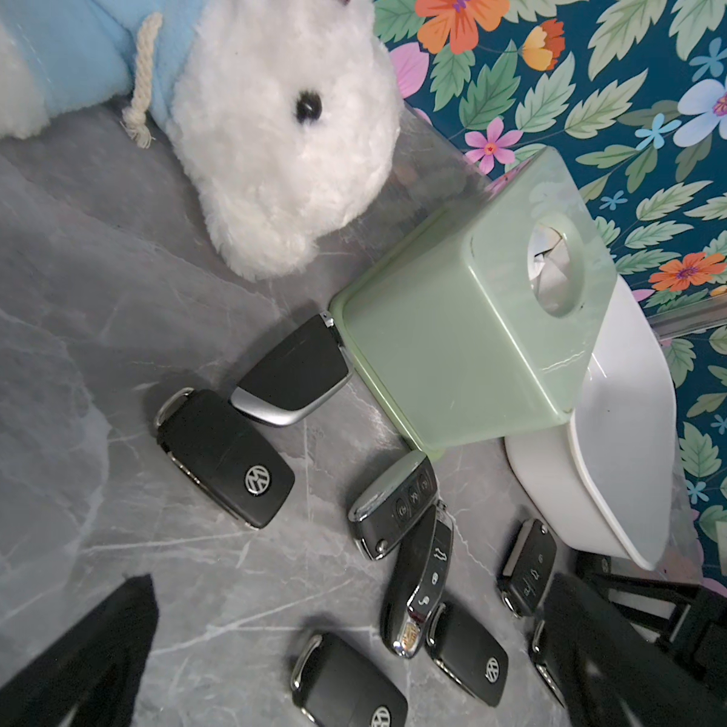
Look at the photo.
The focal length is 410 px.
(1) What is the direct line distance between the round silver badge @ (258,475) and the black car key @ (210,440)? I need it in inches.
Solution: 1.0 inches
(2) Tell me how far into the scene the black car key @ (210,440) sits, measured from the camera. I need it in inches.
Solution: 7.0 inches
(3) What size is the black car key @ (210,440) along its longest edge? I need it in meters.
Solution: 0.068 meters
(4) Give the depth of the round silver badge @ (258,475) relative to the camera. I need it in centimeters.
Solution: 18.7 centimeters
